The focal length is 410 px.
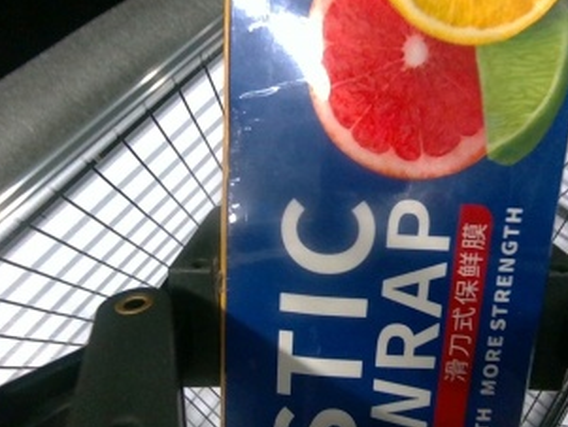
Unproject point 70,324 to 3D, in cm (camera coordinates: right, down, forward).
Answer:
(-13.5, 7.0, 27.2)

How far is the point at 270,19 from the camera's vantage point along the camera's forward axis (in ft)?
0.175

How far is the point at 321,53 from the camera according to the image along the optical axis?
0.174ft

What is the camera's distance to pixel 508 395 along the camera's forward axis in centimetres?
6.0

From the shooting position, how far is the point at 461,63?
0.168ft

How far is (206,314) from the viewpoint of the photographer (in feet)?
0.231

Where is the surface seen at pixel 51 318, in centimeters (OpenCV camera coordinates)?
(-14.8, 6.7, 27.4)

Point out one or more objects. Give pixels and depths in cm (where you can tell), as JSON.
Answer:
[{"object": "box", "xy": [389, 174], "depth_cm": 5.5}, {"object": "basket wires", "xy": [57, 240]}]

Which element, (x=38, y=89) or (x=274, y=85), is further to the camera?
(x=38, y=89)

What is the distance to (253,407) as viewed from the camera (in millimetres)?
64

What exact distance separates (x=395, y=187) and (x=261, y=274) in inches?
0.90

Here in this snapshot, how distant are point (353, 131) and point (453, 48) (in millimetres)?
17

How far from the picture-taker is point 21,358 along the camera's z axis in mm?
268

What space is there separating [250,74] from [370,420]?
53 millimetres

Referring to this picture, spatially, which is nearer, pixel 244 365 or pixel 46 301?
pixel 244 365

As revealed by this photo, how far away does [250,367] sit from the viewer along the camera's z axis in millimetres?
63

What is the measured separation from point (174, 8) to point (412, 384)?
130.9 cm

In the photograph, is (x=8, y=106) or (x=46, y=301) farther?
(x=8, y=106)
